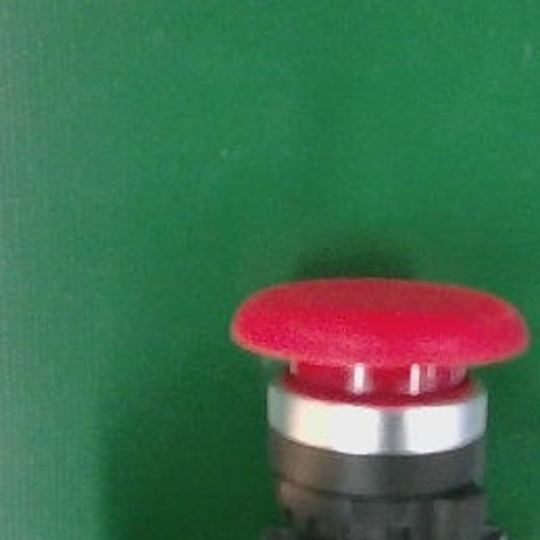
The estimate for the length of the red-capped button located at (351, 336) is 4 centimeters.
